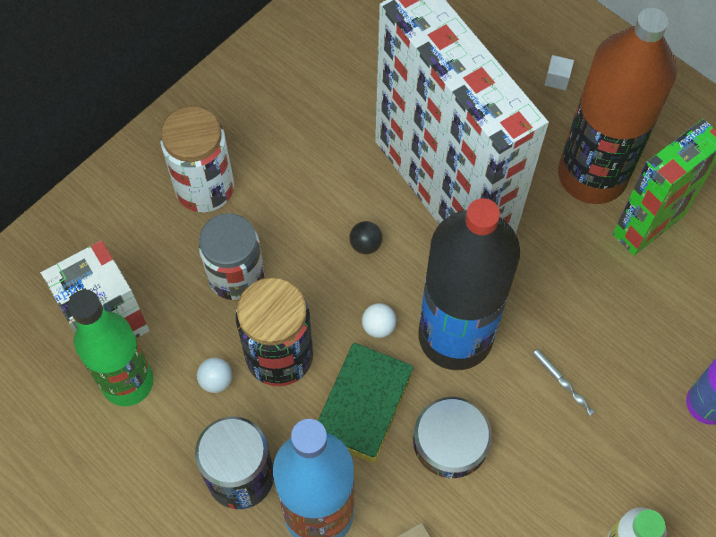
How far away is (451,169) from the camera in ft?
4.12

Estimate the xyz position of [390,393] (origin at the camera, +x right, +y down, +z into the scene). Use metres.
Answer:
(0.036, 0.139, 1.275)

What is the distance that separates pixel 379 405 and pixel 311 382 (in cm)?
8.9

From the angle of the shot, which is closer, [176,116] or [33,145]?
[176,116]

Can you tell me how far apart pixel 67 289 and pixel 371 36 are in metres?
0.54

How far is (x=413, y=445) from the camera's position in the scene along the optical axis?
1270 mm

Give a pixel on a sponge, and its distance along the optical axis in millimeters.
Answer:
[365, 400], 1272 millimeters

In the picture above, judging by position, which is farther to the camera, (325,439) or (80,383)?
(80,383)

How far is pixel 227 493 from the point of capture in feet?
3.87

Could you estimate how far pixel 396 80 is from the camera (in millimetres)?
1258

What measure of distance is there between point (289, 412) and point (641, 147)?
498 millimetres

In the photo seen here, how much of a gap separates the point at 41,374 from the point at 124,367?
0.17 meters

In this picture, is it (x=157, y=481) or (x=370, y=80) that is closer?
(x=157, y=481)

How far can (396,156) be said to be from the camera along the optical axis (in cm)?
139.5

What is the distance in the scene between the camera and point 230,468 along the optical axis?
1157 mm

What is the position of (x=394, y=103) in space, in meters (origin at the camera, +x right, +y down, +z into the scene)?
(0.041, -0.188, 1.305)

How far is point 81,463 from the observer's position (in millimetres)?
1270

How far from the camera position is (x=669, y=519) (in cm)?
124.7

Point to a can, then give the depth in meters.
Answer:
[234, 462], 1.159 meters

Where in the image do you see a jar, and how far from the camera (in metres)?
(197, 158), 1.281 metres
